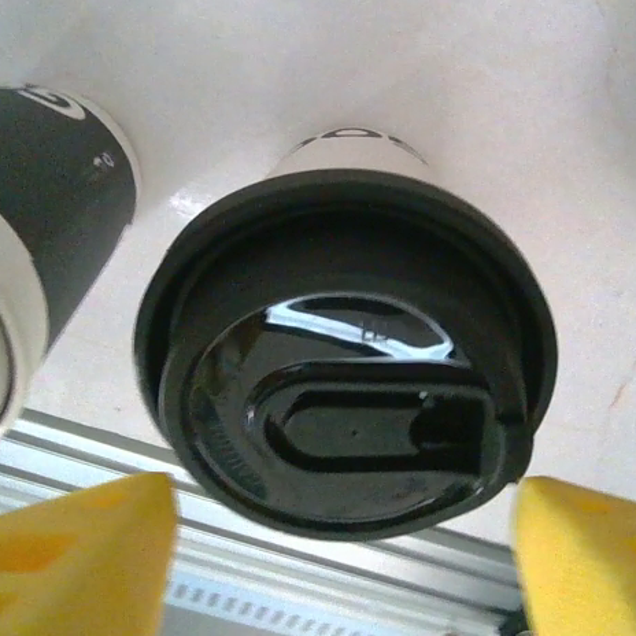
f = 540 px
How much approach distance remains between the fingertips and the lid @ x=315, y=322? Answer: roughly 0.5 inches
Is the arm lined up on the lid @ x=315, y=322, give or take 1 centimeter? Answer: no
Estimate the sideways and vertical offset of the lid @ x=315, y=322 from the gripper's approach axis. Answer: left by 0.2 inches / up by 1.1 inches
